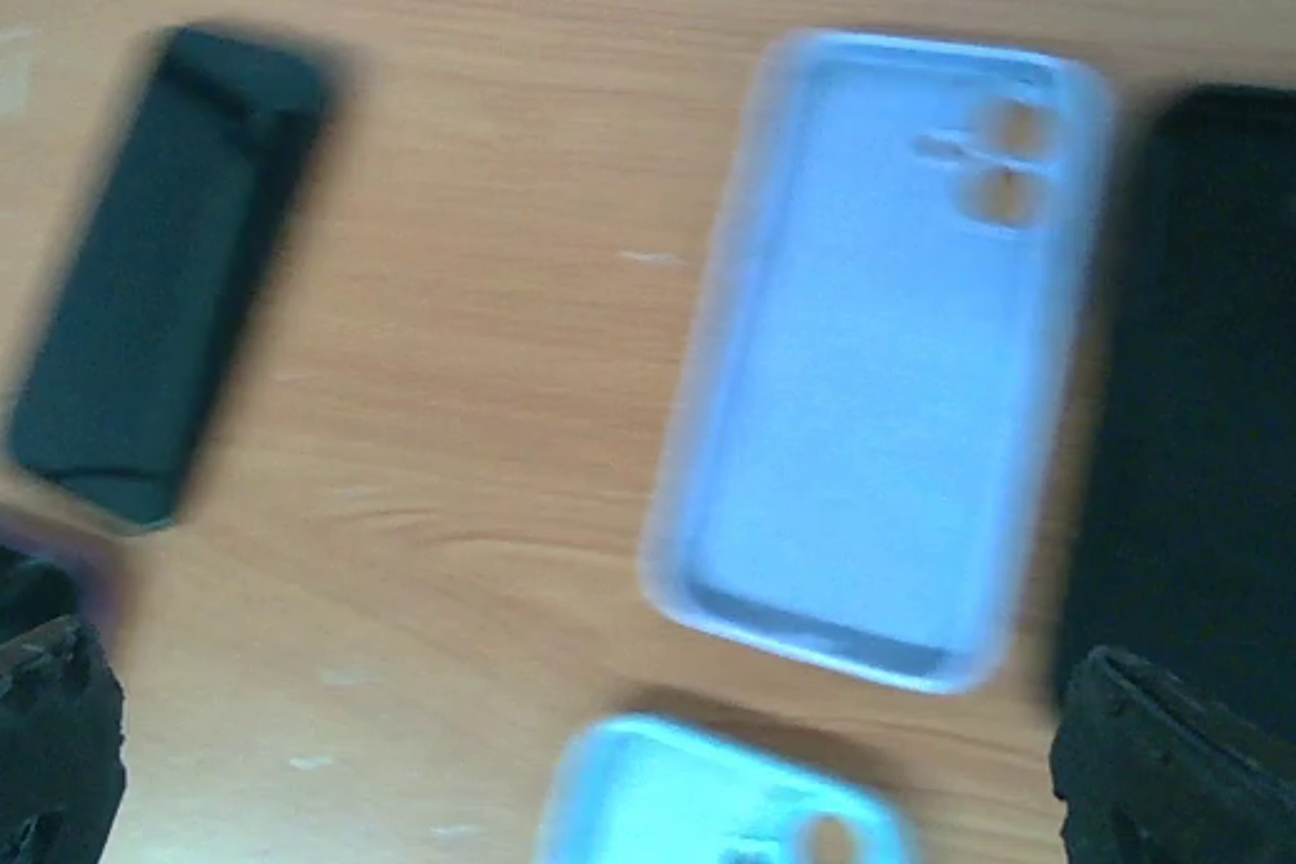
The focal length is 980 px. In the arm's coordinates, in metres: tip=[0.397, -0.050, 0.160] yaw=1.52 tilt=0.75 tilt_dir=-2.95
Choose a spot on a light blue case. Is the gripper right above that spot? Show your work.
Light blue case: at (715, 845)
Going straight down, the gripper lands at: (733, 619)
Error right in the image ≈ -0.006 m
Error up in the image ≈ -0.050 m
Image right, in the arm's axes = (cos(yaw), sin(yaw)) = (cos(1.52), sin(1.52)) = (0.051, 0.999)
Image up, in the arm's axes = (-sin(yaw), cos(yaw)) = (-0.999, 0.051)
Move = error right × image right + error up × image up = -0.006 × (0.051, 0.999) + (-0.050) × (-0.999, 0.051) = (0.050, -0.009) m
Target = tip + move = (0.397, -0.050) + (0.050, -0.009) = (0.447, -0.059) m
Distance to move = √(0.050² + (-0.009)²) = 0.051 m
Lined up (within 0.02 m)? 0.051 ≥ 0.02, so no
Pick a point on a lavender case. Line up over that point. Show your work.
Lavender case: at (877, 358)
Going straight down, the gripper lands at: (733, 619)
Error right in the image ≈ 0.037 m
Error up in the image ≈ 0.061 m
Image right, in the arm's axes = (cos(yaw), sin(yaw)) = (cos(1.52), sin(1.52)) = (0.051, 0.999)
Image up, in the arm's axes = (-sin(yaw), cos(yaw)) = (-0.999, 0.051)
Move = error right × image right + error up × image up = 0.037 × (0.051, 0.999) + 0.061 × (-0.999, 0.051) = (-0.059, 0.040) m
Target = tip + move = (0.397, -0.050) + (-0.059, 0.040) = (0.338, -0.010) m
Distance to move = √((-0.059)² + 0.040²) = 0.071 m
Lined up to begin with (within 0.02 m)? 0.071 ≥ 0.02, so no
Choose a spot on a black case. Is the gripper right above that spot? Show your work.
Black case: at (1244, 418)
Going straight down, the gripper lands at: (733, 619)
Error right in the image ≈ 0.113 m
Error up in the image ≈ 0.042 m
Image right, in the arm's axes = (cos(yaw), sin(yaw)) = (cos(1.52), sin(1.52)) = (0.051, 0.999)
Image up, in the arm's axes = (-sin(yaw), cos(yaw)) = (-0.999, 0.051)
Move = error right × image right + error up × image up = 0.113 × (0.051, 0.999) + 0.042 × (-0.999, 0.051) = (-0.036, 0.115) m
Target = tip + move = (0.397, -0.050) + (-0.036, 0.115) = (0.361, 0.065) m
Distance to move = √((-0.036)² + 0.115²) = 0.121 m
Lined up (within 0.02 m)? 0.121 ≥ 0.02, so no
